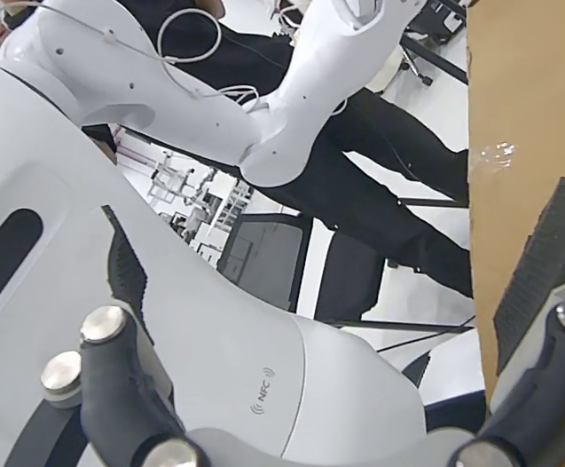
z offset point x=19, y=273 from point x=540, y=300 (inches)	8.2
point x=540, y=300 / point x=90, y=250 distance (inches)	11.6
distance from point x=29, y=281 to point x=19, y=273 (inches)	0.3
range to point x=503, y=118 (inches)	7.6
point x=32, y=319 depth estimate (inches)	11.5
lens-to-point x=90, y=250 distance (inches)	12.5
